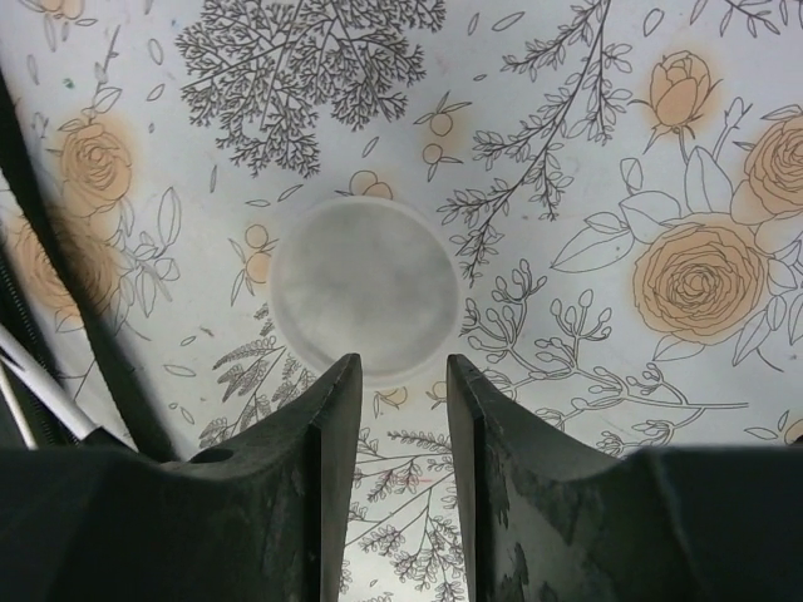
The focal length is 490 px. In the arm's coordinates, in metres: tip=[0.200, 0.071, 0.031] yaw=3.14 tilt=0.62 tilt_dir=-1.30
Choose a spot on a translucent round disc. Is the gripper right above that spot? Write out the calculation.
Translucent round disc: at (363, 291)
Where the gripper would land: (413, 344)
Error right in the picture ≈ -0.017 m
Error up in the picture ≈ 0.019 m
Picture right, in the arm's axes = (cos(yaw), sin(yaw)) = (cos(3.14), sin(3.14)) = (-1.000, 0.002)
Picture up, in the arm's axes = (-sin(yaw), cos(yaw)) = (-0.002, -1.000)
Move = error right × picture right + error up × picture up = -0.017 × (-1.000, 0.002) + 0.019 × (-0.002, -1.000) = (0.017, -0.019) m
Target = tip + move = (0.200, 0.071) + (0.017, -0.019) = (0.217, 0.052) m
Distance to move = √(0.017² + (-0.019)²) = 0.025 m
Lined up (within 0.02 m)? 0.025 ≥ 0.02, so no
